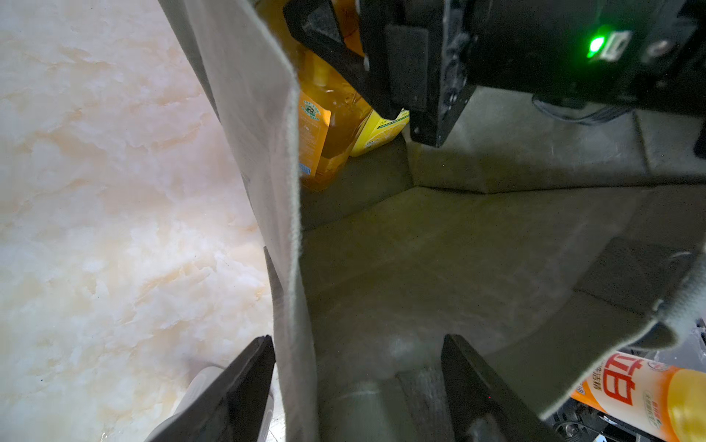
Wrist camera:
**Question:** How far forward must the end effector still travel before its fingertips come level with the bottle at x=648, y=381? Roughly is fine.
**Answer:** It's 6 cm.

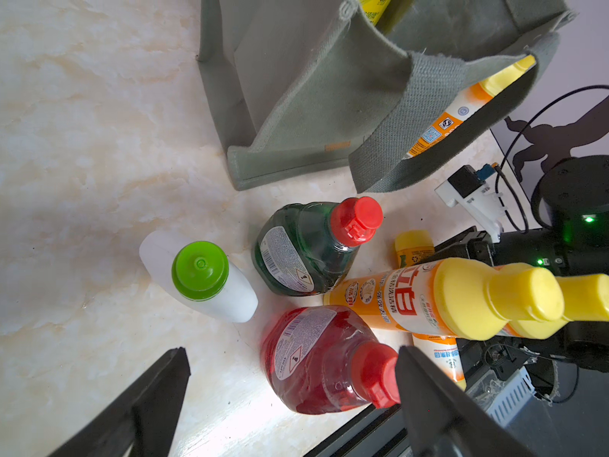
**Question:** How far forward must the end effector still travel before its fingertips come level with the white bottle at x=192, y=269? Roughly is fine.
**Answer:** It's 4 cm.

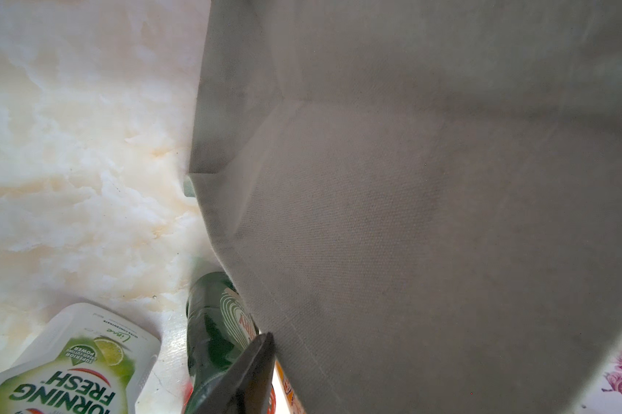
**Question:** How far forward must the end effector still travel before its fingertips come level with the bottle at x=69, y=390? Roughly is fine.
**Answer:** It's 3 cm.

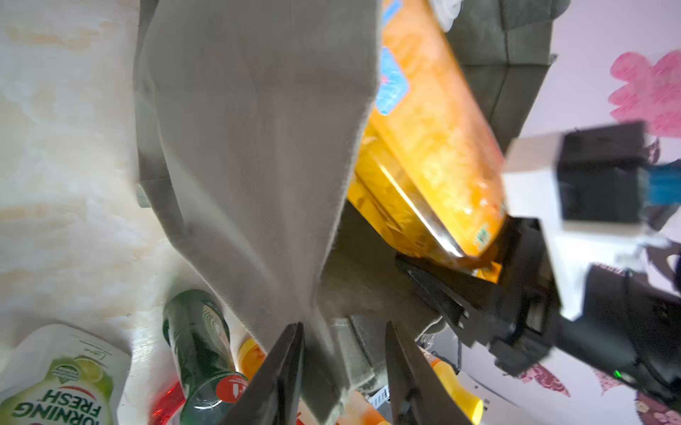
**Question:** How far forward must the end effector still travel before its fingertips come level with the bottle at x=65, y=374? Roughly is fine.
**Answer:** It's 5 cm.

